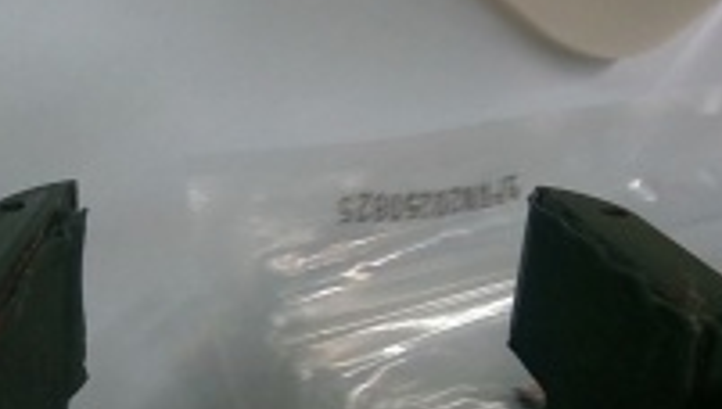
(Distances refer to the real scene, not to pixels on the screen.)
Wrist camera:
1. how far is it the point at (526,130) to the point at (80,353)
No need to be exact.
About 114 mm.
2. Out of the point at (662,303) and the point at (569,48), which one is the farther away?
I think the point at (569,48).
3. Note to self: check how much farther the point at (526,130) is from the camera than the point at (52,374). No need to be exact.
Something like 95 mm.
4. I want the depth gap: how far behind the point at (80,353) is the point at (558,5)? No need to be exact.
About 86 mm.
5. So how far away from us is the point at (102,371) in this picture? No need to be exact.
It's roughly 114 mm from the lens.
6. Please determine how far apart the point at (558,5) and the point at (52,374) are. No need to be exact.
roughly 139 mm
